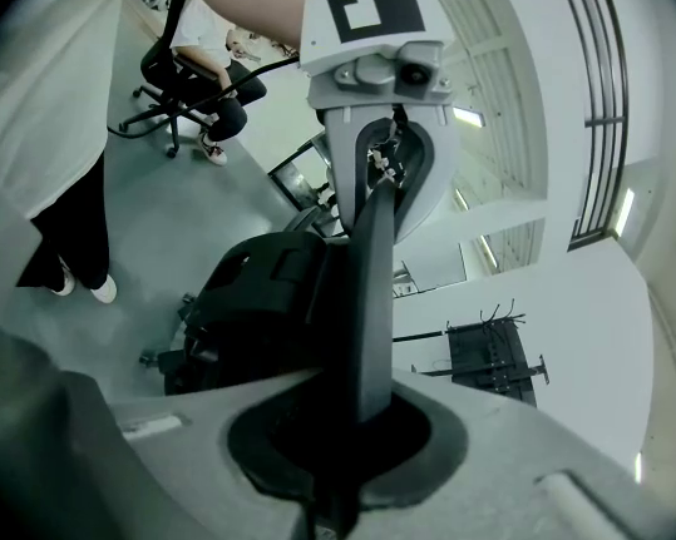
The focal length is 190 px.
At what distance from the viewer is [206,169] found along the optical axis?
1056 mm

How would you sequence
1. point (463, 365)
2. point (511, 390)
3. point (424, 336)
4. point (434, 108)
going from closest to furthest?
point (434, 108) < point (511, 390) < point (463, 365) < point (424, 336)

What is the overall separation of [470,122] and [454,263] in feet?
6.962

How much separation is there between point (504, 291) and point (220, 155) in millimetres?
3065

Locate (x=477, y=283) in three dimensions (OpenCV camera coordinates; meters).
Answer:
(1.782, 0.188, 2.074)

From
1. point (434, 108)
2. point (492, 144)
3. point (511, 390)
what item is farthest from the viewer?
point (492, 144)

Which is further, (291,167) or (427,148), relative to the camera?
(291,167)

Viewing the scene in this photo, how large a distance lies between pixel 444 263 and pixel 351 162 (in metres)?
2.912

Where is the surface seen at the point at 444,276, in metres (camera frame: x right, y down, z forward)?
(1.726, 0.109, 2.801)

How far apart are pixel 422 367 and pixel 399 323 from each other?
74.7 cm

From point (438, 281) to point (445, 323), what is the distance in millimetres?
1138

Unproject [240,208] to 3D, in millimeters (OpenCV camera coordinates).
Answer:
(-669, -412, 1189)

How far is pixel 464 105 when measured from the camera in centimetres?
223.7

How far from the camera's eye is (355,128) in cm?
13.0

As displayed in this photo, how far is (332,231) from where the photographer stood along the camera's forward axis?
89.48 inches

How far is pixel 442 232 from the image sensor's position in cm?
179.0

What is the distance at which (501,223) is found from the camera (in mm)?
1437

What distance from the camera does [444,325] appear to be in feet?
6.530

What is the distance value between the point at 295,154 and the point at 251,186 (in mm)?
448

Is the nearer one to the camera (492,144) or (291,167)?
(291,167)

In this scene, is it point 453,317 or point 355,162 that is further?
point 453,317

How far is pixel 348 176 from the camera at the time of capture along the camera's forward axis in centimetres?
14.7

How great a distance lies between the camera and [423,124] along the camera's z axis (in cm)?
11.4
